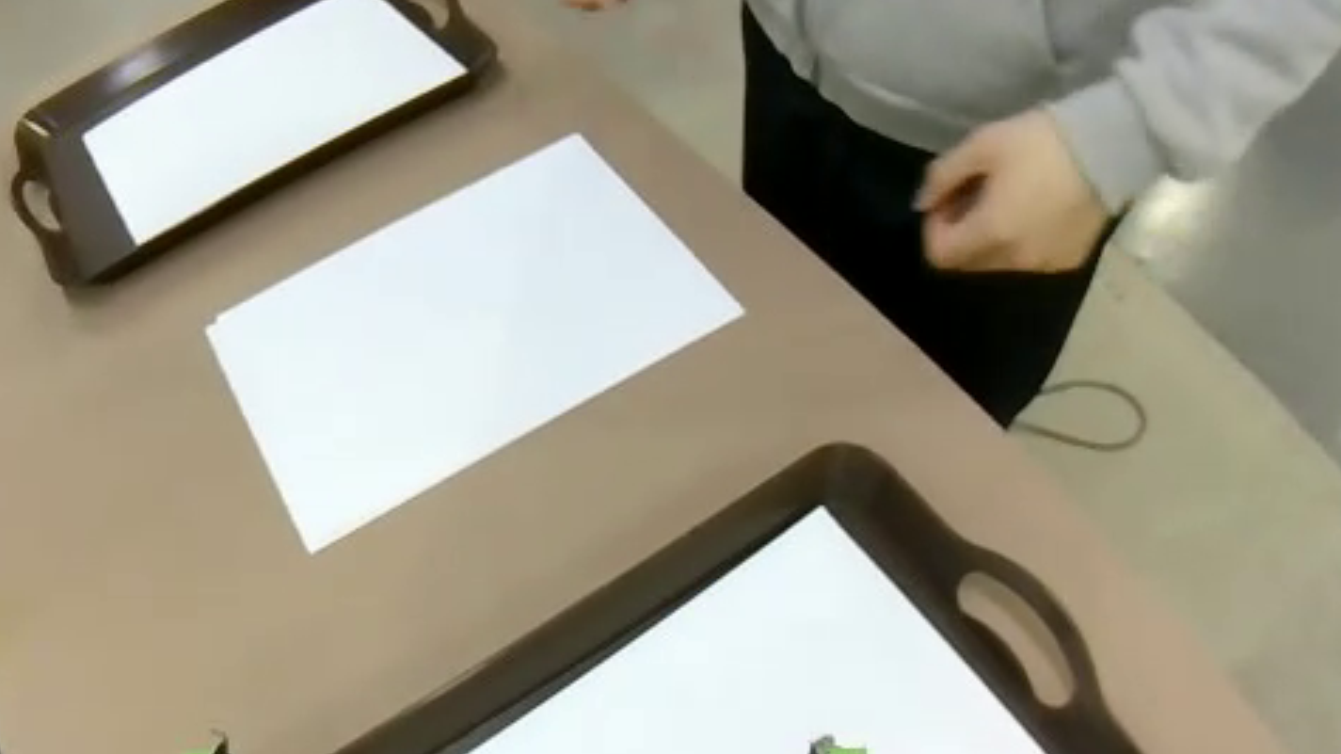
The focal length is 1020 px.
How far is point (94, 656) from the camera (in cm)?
57.2
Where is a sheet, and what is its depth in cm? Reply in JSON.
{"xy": [340, 63], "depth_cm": 82.2}
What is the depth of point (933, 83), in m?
0.615
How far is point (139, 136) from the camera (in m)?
0.822
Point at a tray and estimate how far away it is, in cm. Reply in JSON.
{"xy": [66, 204], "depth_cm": 79.3}
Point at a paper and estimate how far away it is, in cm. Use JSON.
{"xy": [534, 289], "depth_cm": 65.7}
